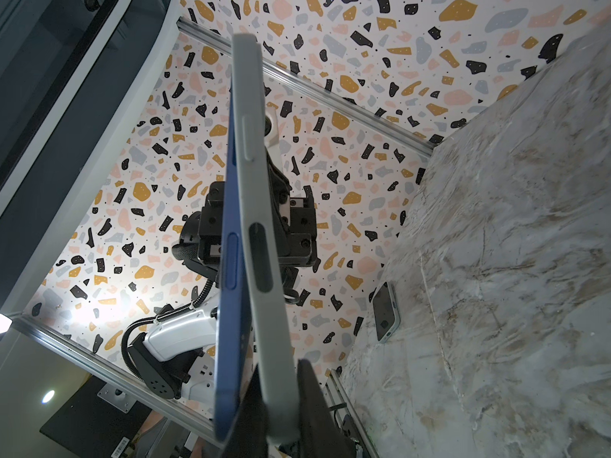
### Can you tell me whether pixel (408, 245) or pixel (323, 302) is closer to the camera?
pixel (408, 245)

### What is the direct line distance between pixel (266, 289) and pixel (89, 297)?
97.2 centimeters

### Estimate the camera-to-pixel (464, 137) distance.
67.9 centimeters

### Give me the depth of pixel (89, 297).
75.6 centimeters

